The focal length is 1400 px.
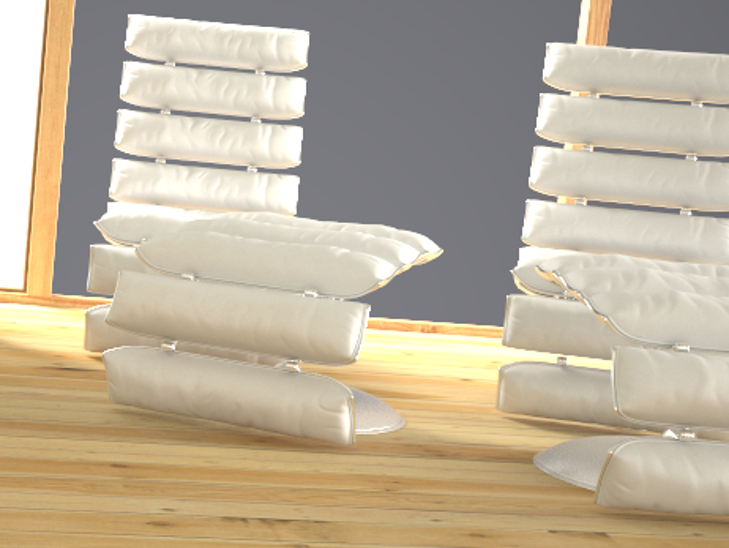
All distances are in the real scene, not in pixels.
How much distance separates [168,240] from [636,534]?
1.18 metres

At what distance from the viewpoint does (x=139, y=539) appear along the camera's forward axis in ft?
6.62

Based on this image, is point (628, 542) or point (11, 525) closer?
point (11, 525)

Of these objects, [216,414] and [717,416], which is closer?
[717,416]

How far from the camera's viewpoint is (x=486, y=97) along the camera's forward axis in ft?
16.5

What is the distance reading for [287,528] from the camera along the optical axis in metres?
2.18

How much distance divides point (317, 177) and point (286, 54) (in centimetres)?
63

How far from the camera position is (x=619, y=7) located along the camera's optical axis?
16.8ft

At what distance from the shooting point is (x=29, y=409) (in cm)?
286

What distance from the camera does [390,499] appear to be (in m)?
2.45

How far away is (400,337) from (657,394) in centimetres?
237

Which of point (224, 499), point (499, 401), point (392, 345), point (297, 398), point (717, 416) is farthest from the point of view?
point (392, 345)

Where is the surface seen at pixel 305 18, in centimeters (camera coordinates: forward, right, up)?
(480, -20, 87)

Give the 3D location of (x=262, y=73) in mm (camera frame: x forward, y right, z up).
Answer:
(4370, -319, 625)

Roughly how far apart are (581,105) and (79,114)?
1.67 metres

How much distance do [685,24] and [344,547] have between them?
11.7 ft

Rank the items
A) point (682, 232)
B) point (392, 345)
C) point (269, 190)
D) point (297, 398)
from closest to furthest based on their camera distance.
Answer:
point (297, 398) < point (682, 232) < point (269, 190) < point (392, 345)

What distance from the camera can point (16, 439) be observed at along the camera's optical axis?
101 inches

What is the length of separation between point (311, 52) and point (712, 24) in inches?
58.7

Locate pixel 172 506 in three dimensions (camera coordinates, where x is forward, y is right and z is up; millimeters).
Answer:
(2227, -308, -374)

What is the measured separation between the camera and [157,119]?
421 cm

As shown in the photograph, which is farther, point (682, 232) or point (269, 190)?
point (269, 190)

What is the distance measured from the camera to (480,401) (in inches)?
143
